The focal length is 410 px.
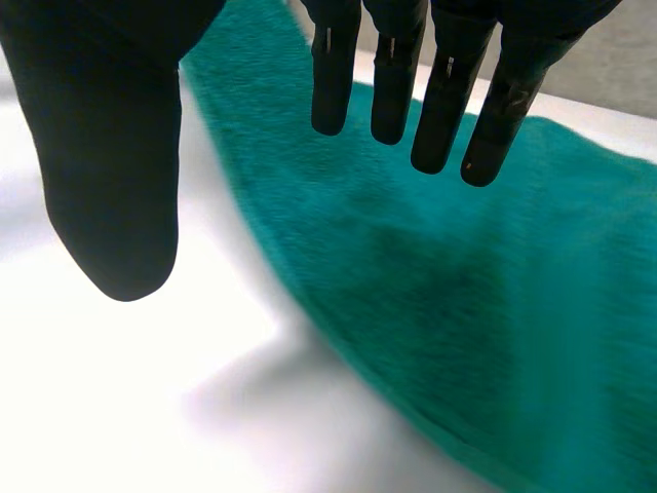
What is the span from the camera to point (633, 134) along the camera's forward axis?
0.510 metres

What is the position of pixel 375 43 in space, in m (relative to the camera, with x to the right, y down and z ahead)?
(0.103, -0.408, 0.823)

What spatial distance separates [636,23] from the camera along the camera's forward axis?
54.0cm

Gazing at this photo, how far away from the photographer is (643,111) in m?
0.566

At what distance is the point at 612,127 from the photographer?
20.64 inches

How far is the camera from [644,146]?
0.478 metres

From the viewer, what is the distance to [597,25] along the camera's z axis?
1.866 ft

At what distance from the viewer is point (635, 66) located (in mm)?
555

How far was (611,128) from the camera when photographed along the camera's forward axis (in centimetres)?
52.0

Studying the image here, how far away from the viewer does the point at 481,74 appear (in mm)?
694
